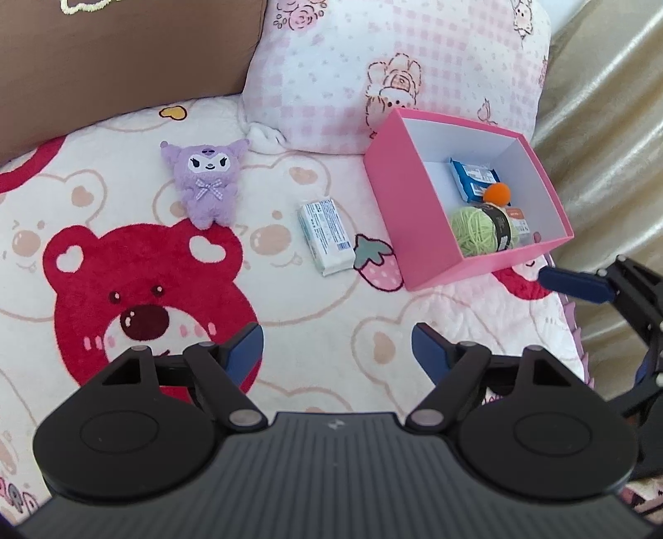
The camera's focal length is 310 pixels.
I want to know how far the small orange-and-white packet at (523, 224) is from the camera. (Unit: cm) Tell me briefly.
From the viewpoint of this photo, the small orange-and-white packet at (523, 224) is 46.2 cm away.
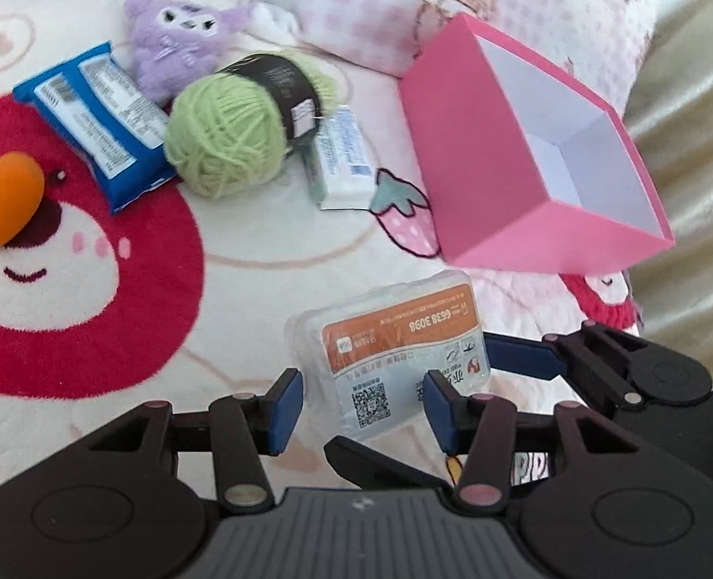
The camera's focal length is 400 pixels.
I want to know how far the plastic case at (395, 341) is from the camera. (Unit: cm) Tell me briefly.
From the viewpoint of this photo, the plastic case at (395, 341) is 15.5 cm away.
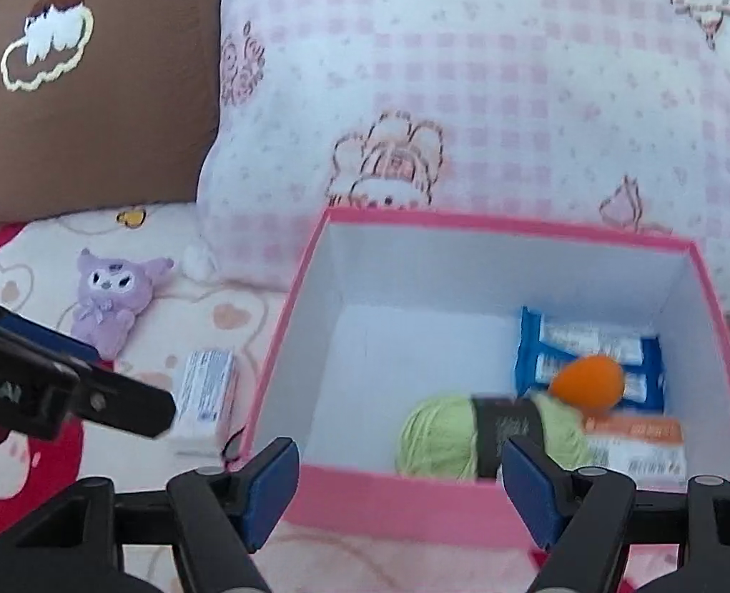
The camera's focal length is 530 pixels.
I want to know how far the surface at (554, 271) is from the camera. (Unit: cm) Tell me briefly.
From the viewpoint of this photo, the surface at (554, 271) is 39.5 cm away.
